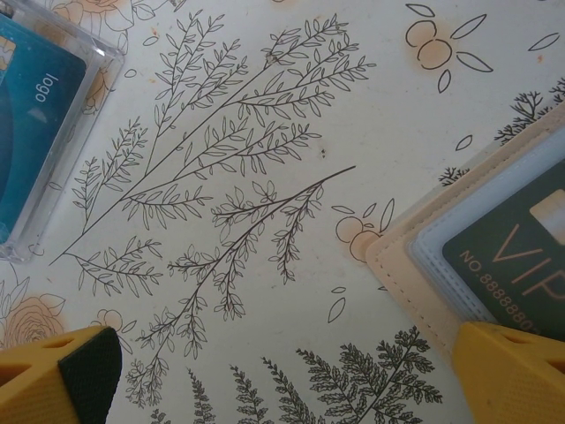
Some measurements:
1. For this image, determine the depth of the dark green card near (516, 266). (Unit: centimetres) Round it.
9cm
2. What's the camera depth reading for the spot at (356, 147)? (Unit: centimetres) Round it.
11cm
3. From the dark green card near (516, 266), how far is the spot at (254, 168)? (Unit: centimetres) Round it.
8cm
4. Check which of the spot at (235, 115) and the spot at (101, 401) is farther from the camera.
the spot at (235, 115)
5. depth check: the spot at (448, 112) beyond the spot at (219, 274)? Reply YES or NO.
NO
6. Which is closer to the camera if you compare the spot at (444, 104) and the spot at (254, 168)?
the spot at (444, 104)
7. What is the Euclidean distance between the spot at (356, 147) and the spot at (444, 104)? (Unit: centimetres) Round it.
3cm
